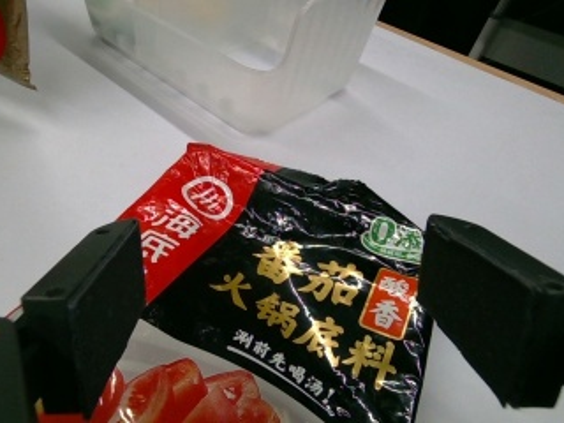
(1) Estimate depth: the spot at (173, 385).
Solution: The depth is 4.6 in.
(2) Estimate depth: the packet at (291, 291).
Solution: The depth is 6.5 in.
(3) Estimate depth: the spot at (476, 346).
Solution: The depth is 3.1 in.
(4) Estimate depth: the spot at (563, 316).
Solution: The depth is 2.6 in.
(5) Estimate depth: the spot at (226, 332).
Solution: The depth is 5.5 in.
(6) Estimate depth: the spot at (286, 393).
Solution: The depth is 5.2 in.
